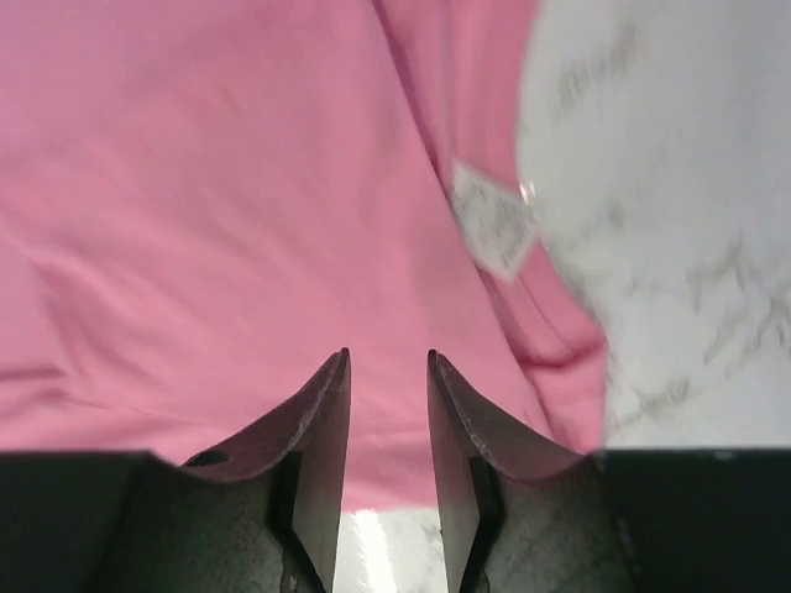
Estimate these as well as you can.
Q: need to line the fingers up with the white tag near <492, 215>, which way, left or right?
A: right
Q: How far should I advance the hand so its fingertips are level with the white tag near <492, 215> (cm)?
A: 6.9 cm
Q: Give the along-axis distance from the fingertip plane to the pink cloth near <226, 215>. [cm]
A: 7.9 cm
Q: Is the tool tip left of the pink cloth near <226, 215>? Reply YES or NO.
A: NO
